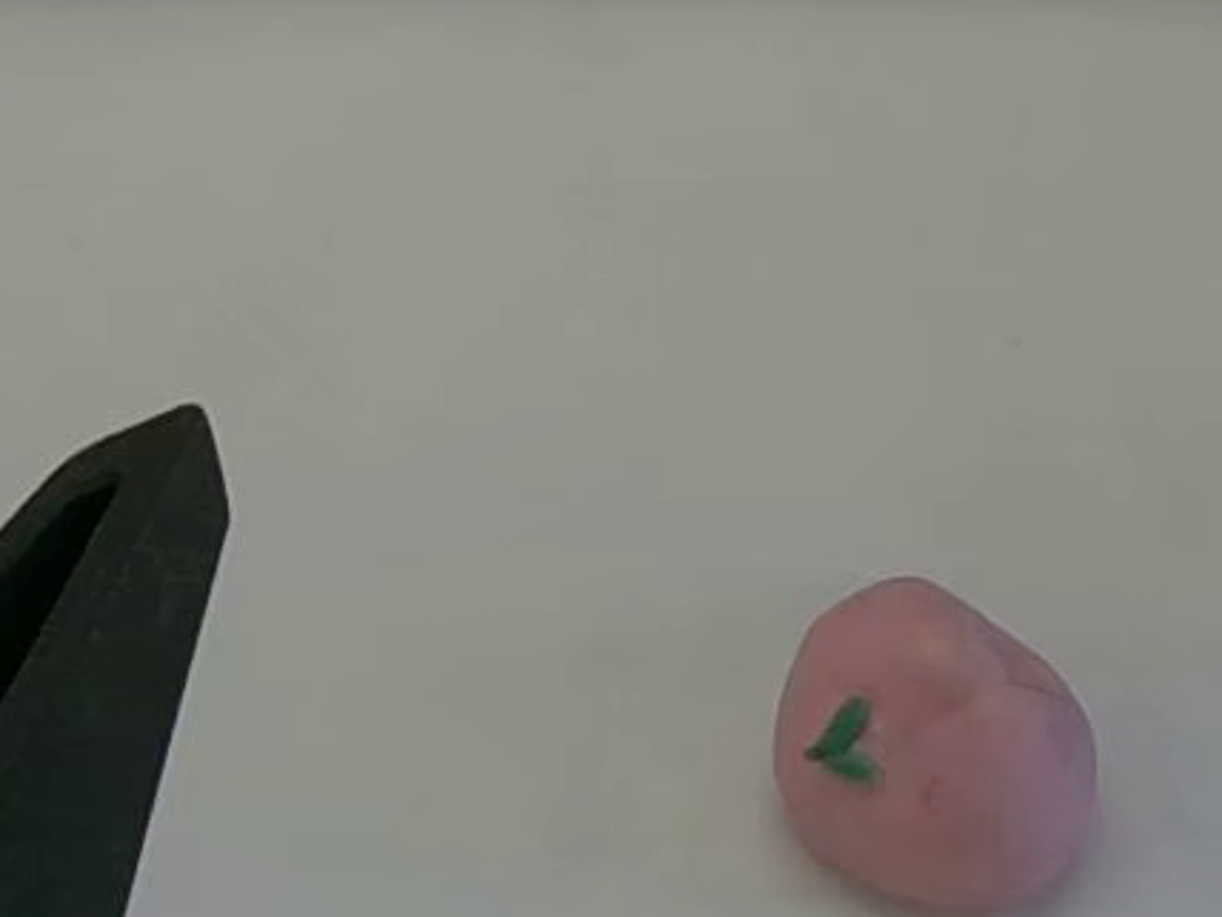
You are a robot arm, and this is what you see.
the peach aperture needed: 6.4 cm
